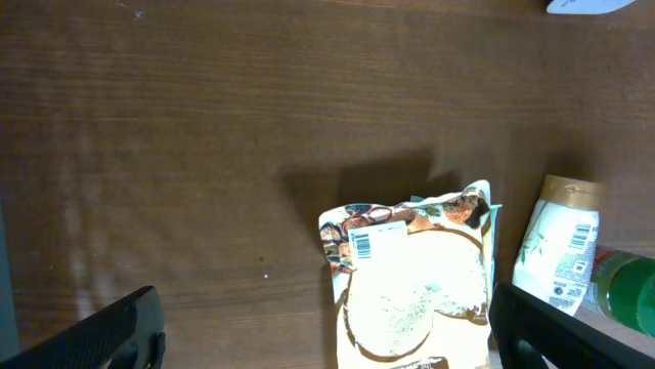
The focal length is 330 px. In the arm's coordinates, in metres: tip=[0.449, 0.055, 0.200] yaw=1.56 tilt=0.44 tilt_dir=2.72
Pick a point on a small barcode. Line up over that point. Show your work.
Small barcode: at (362, 242)
Going straight down, the gripper lands at: (285, 209)
Error right in the picture ≈ 0.062 m
Error up in the picture ≈ -0.023 m
Picture right, in the arm's axes = (cos(yaw), sin(yaw)) = (cos(1.56), sin(1.56)) = (0.011, 1.000)
Picture up, in the arm's axes = (-sin(yaw), cos(yaw)) = (-1.000, 0.011)
Move = error right · picture right + error up · picture up = 0.062 · (0.011, 1.000) + (-0.023) · (-1.000, 0.011) = (0.024, 0.062) m
Goal = tip + move = (0.449, 0.055) + (0.024, 0.062) = (0.473, 0.117) m
Distance to move = √(0.024² + 0.062²) = 0.066 m
Lined up before the move (within 0.02 m)? 0.066 ≥ 0.02, so no
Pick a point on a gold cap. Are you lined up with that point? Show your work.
Gold cap: at (576, 194)
Going straight down, the gripper lands at: (285, 209)
Error right in the picture ≈ 0.263 m
Error up in the picture ≈ 0.017 m
Picture right, in the arm's axes = (cos(yaw), sin(yaw)) = (cos(1.56), sin(1.56)) = (0.011, 1.000)
Picture up, in the arm's axes = (-sin(yaw), cos(yaw)) = (-1.000, 0.011)
Move = error right · picture right + error up · picture up = 0.263 · (0.011, 1.000) + 0.017 · (-1.000, 0.011) = (-0.014, 0.263) m
Goal = tip + move = (0.449, 0.055) + (-0.014, 0.263) = (0.435, 0.318) m
Distance to move = √((-0.014)² + 0.263²) = 0.263 m
Lined up (within 0.02 m)? 0.263 ≥ 0.02, so no
